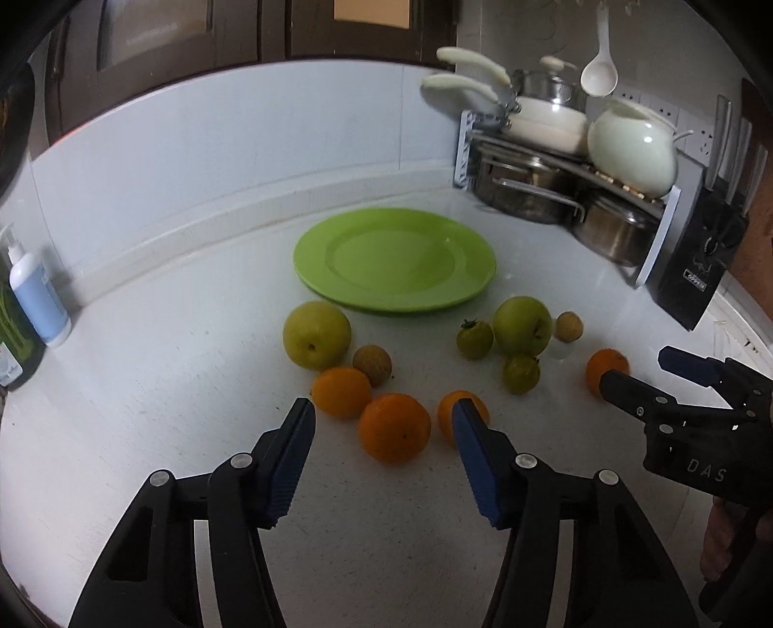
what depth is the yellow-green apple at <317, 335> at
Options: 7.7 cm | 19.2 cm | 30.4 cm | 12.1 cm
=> 19.2 cm
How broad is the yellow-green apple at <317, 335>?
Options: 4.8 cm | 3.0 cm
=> 4.8 cm
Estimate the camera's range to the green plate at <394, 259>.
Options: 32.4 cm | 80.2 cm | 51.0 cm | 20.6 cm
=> 32.4 cm
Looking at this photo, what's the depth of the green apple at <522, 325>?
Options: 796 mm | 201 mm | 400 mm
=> 201 mm
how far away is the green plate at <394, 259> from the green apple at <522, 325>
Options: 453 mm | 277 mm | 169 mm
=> 169 mm
